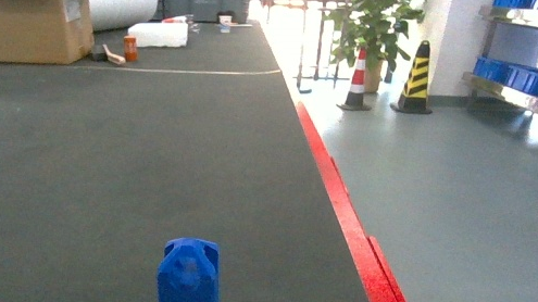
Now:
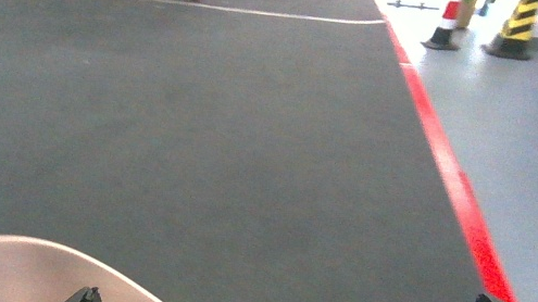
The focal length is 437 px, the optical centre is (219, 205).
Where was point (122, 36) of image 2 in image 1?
[51, 92]
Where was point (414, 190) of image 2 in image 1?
[290, 170]
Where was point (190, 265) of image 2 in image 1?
[99, 224]
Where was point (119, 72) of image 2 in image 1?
[47, 114]
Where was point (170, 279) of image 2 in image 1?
[80, 233]
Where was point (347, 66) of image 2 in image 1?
[245, 101]
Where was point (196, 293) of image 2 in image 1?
[101, 239]
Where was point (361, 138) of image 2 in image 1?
[251, 143]
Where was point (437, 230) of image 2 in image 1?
[305, 191]
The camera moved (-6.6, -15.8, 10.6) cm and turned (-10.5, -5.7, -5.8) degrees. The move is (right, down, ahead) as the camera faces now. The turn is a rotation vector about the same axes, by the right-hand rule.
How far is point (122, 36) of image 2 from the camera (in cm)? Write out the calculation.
Match in image 1: (51, 92)
Lens distortion: small
Without the rotation = (51, 92) rotated by (10.5, 5.7, 5.8) degrees = (106, -9)
Disparity in y = -9 - 36 = -45 px
Pixels from centre = -9 - 205 = -214 px
Depth = (focal length * move down - pixels from centre * move ahead) / disparity = (437 * (-15.8) - (-214) * 10.6) / (-45) = (-6904.6 - (-2268.4)) / (-45) = -4636.2 / (-45) = 103.0 cm
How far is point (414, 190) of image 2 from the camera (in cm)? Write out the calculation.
Match in image 1: (290, 170)
Lens distortion: small
Without the rotation = (290, 170) rotated by (10.5, 5.7, 5.8) degrees = (346, 96)
Disparity in y = 96 - 190 = -94 px
Pixels from centre = 96 - 205 = -109 px
Depth = (focal length * move down - pixels from centre * move ahead) / disparity = (437 * (-15.8) - (-109) * 10.6) / (-94) = (-6904.6 - (-1155.4)) / (-94) = -5749.2 / (-94) = 61.2 cm
